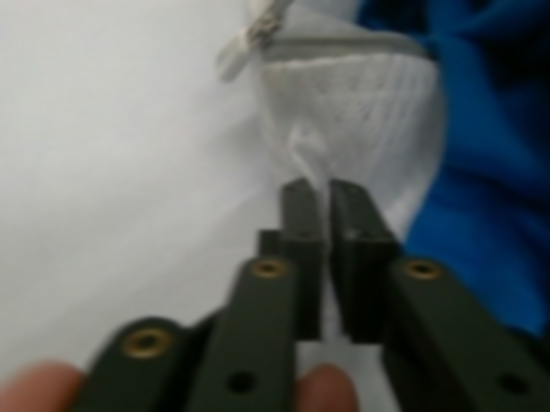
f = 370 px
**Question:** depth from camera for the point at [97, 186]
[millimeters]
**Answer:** Close to 119 mm.

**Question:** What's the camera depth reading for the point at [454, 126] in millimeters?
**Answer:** Roughly 121 mm from the viewpoint.

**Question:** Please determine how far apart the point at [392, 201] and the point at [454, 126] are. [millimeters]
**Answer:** About 32 mm.

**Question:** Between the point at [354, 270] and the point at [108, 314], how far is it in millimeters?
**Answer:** Best guess: 67 mm.

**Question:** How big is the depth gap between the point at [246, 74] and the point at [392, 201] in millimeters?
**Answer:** Looks like 21 mm.

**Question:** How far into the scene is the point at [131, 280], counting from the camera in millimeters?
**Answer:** Roughly 104 mm.

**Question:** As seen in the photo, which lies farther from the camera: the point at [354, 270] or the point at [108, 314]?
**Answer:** The point at [108, 314] is more distant.

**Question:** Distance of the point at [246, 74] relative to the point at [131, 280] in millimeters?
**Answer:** Around 85 mm, point to point.

